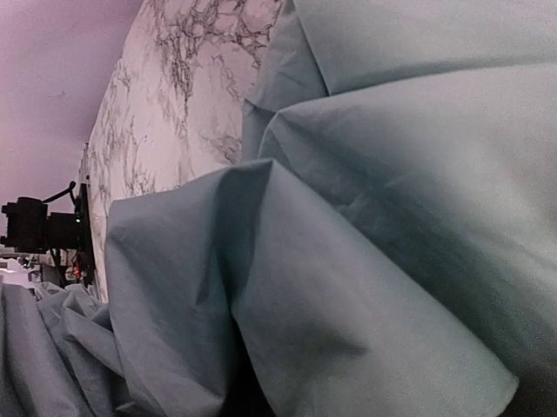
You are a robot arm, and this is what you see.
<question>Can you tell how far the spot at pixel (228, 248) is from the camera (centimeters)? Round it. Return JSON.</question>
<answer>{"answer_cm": 7}</answer>
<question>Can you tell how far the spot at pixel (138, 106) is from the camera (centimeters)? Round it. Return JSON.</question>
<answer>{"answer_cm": 28}</answer>
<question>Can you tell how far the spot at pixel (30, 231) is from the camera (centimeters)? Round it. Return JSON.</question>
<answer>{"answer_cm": 36}</answer>
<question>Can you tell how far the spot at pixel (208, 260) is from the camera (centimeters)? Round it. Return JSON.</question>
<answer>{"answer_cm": 7}</answer>
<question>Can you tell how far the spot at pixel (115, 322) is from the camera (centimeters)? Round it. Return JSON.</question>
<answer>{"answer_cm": 7}</answer>
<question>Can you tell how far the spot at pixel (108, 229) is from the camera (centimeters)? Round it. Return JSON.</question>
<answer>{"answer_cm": 8}</answer>
